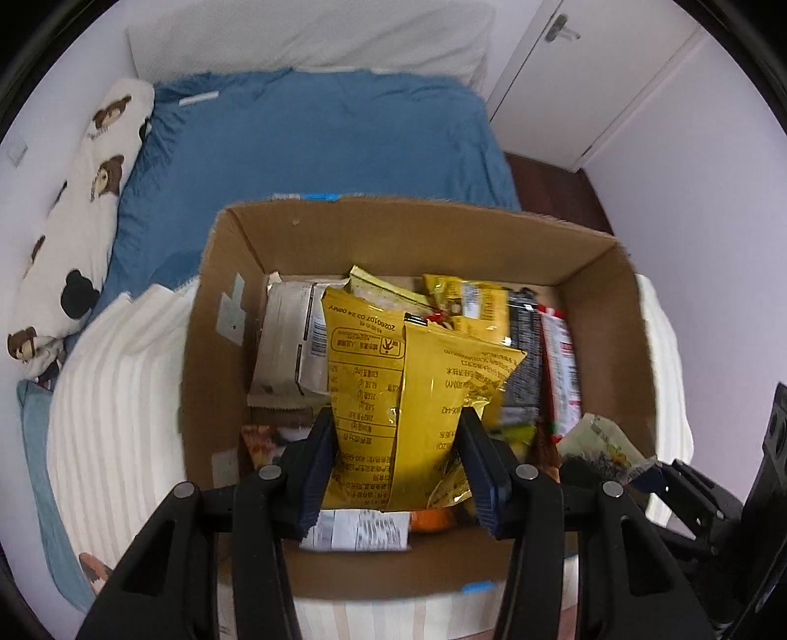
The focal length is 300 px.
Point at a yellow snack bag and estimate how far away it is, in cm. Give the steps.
Position in the image: (364, 334)
Edges: (331, 398), (399, 397)
Apparent size = √((399 - 331)² + (398 - 397)²) = 68 px
True size ≈ 2.3 cm
Distance = focal length · true size / apparent size = 300 · 2.3 / 68 = 10.1 cm
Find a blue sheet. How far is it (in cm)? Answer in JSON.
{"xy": [277, 132], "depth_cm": 70.5}
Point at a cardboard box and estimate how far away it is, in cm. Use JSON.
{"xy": [580, 270], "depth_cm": 25.9}
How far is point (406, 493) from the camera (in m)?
0.102
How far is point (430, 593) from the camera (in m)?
0.125
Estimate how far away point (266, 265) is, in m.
0.243
